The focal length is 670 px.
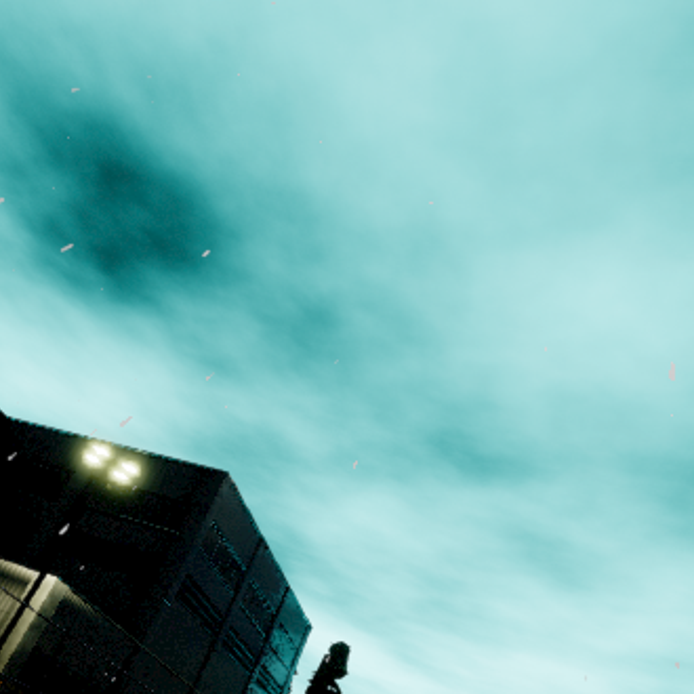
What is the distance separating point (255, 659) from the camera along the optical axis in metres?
43.7

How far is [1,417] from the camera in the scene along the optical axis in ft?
134

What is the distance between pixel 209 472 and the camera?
3617cm

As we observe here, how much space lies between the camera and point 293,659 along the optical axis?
5113 cm

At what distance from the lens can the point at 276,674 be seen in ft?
158

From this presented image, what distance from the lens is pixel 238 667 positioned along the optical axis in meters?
41.2

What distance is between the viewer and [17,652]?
22.3 meters

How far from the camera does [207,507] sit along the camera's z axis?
3434 cm

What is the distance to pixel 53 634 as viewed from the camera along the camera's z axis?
24.3 m

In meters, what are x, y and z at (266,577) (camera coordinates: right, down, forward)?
(-5.59, 15.95, 43.39)
